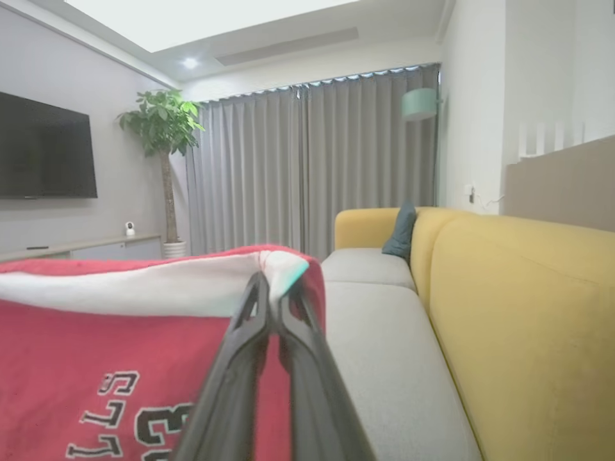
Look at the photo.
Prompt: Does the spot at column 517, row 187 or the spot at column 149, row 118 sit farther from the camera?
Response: spot at column 149, row 118

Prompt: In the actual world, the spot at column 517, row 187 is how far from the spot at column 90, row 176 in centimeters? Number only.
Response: 297

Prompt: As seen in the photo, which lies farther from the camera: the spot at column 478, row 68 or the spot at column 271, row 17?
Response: spot at column 271, row 17

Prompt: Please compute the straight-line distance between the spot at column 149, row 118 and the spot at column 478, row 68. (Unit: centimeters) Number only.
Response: 283

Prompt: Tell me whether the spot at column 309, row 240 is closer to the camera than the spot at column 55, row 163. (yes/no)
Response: No

